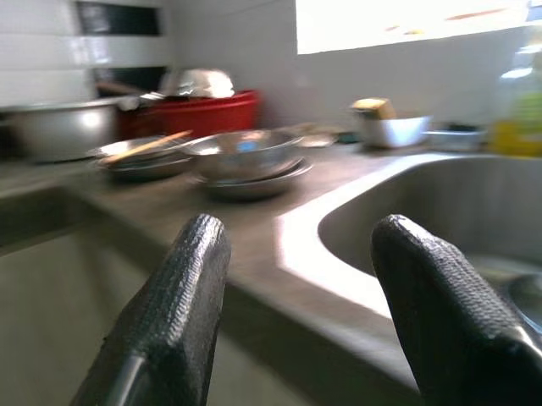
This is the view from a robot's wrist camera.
Q1. please estimate depth for the bowls at (246, 156)
Tell me briefly.
A1. Roughly 38.6 centimetres from the viewpoint.

Q2. Tell me the distance from the viewpoint to the spot at pixel (314, 353). Tell me briefly.
A2. It's about 21.8 centimetres away.

Q3. nearer the camera? the spot at pixel (163, 222) or the spot at pixel (481, 225)
Tell me briefly.
A3. The spot at pixel (163, 222) is closer to the camera.

Q4. Does the spot at pixel (130, 163) or the spot at pixel (98, 82) sit farther from the camera? Tell me briefly.
A4. I think the spot at pixel (98, 82).

Q5. What depth does the camera see the spot at pixel (540, 288) at? Tell me briefly.
A5. I'd say 48.8 centimetres.

Q6. For this image, determine the depth of the spot at pixel (16, 163). Tell me briefly.
A6. It's roughly 82.5 centimetres from the lens.

